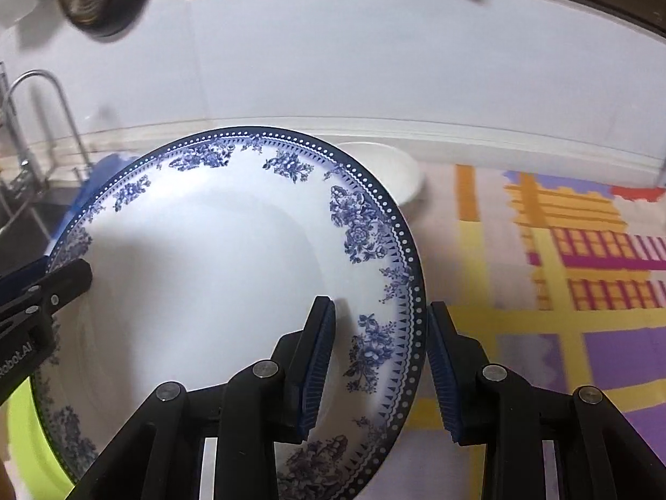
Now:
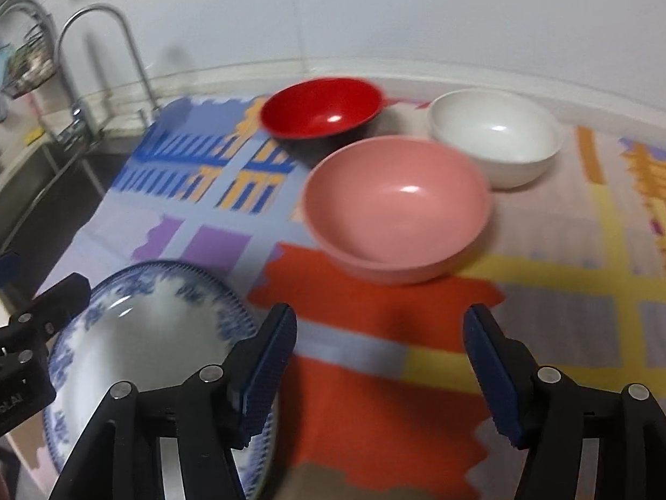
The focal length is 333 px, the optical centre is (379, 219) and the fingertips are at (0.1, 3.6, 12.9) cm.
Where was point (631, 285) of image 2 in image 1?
[491, 320]
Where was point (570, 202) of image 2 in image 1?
[434, 243]
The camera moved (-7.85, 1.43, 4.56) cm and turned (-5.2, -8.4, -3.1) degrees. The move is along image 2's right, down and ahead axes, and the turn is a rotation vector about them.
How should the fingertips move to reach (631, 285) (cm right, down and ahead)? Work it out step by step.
Match in image 1: (491, 320)
Lens distortion: too large to triangulate
Depth ≈ 21.5 cm
Right of the camera ≈ 21.0 cm
Down from the camera ≈ 5.5 cm
From the fingertips = (right, down, depth) - fingertips = (21.0, 5.5, 21.5) - (0.1, 3.6, 12.9) = (20.9, 1.9, 8.6) cm
Is that point where the fingertips would close? no
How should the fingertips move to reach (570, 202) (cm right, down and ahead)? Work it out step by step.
Match in image 1: (434, 243)
Lens distortion: too large to triangulate
Depth ≈ 28.1 cm
Right of the camera ≈ 18.3 cm
Down from the camera ≈ -1.6 cm
From the fingertips = (right, down, depth) - fingertips = (18.3, -1.6, 28.1) - (0.1, 3.6, 12.9) = (18.2, -5.2, 15.2) cm
Is that point where the fingertips would close? no
